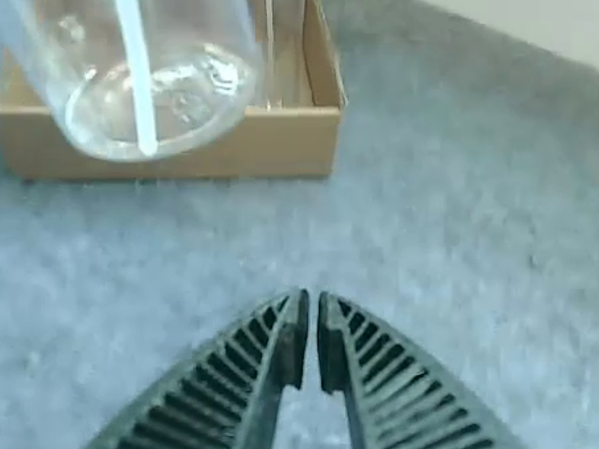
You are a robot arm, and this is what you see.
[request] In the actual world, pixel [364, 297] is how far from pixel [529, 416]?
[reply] about 0.080 m
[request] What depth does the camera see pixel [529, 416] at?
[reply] about 0.224 m
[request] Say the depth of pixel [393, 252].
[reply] about 0.276 m
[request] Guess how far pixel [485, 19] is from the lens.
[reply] about 0.434 m
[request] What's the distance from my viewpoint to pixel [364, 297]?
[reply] about 0.258 m
